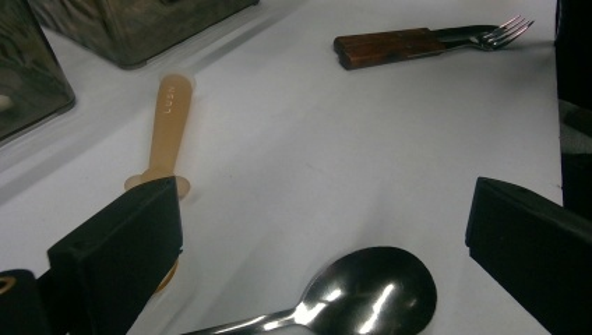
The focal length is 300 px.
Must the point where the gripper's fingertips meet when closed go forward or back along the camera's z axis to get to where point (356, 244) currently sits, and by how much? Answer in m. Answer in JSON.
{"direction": "forward", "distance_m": 0.028}

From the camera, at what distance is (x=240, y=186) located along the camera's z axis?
153 mm

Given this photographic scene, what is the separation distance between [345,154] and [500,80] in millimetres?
171

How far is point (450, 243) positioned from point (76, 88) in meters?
0.226

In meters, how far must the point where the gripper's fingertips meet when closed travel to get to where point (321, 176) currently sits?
0.050

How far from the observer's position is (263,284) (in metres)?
0.125

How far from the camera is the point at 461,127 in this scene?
0.671 feet

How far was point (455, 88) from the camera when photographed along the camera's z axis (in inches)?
9.16

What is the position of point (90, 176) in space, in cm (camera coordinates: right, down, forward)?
(-9.9, 0.4, 14.5)

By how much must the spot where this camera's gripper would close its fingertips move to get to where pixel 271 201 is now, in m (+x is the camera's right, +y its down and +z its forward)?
(-0.022, 0.009, 0.036)

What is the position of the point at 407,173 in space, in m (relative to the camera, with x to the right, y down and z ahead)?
(0.063, 0.003, 0.172)

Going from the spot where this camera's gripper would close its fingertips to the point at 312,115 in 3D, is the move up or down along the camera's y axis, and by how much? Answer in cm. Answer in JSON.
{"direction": "up", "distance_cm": 4.1}

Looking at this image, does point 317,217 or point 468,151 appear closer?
point 317,217

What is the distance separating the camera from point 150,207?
0.069 metres

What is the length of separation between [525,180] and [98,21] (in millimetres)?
269

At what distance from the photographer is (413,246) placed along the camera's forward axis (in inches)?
5.69

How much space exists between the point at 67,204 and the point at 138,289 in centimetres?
9.8

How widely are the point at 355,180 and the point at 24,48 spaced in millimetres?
170

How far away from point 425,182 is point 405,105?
0.215 ft

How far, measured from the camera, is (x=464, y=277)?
138mm

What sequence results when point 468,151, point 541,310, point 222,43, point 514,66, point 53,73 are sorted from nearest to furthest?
1. point 541,310
2. point 53,73
3. point 468,151
4. point 222,43
5. point 514,66

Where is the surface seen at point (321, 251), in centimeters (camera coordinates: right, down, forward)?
(1.2, 3.8, 13.7)

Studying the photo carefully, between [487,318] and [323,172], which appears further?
[323,172]

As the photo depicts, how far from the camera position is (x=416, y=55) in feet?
0.801

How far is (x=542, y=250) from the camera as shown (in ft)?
0.211

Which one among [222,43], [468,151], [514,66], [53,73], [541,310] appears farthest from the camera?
[514,66]

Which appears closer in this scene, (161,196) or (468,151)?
(161,196)
